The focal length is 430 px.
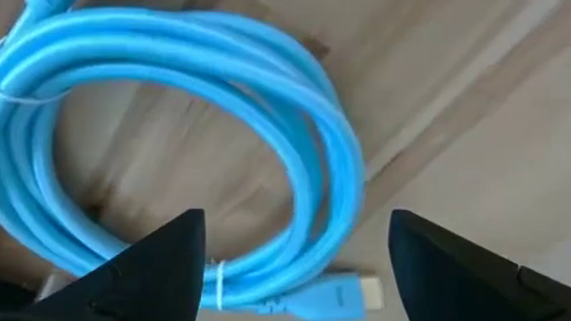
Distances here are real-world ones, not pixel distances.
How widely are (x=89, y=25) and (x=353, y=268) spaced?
0.156 meters

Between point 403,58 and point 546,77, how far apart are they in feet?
0.168

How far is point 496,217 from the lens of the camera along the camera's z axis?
7.59 inches

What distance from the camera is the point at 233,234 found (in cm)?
19.1

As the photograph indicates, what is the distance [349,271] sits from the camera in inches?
8.25

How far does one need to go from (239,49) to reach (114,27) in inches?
1.38

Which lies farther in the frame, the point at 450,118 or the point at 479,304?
the point at 450,118

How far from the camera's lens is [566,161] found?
0.575ft

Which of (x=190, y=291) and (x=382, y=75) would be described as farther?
(x=382, y=75)

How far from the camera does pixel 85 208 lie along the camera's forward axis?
177mm

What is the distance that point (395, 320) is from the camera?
23.7 centimetres

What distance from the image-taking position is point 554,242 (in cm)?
20.5

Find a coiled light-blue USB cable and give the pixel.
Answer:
[188,143]

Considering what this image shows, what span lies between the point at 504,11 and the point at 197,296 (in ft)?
0.408

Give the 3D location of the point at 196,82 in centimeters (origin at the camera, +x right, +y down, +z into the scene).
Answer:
(-2.7, -2.3, 12.6)

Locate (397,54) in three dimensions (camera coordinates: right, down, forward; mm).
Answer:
(37, -35, 144)

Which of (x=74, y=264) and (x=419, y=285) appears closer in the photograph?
(x=419, y=285)

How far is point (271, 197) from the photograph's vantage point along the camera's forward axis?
0.179 meters
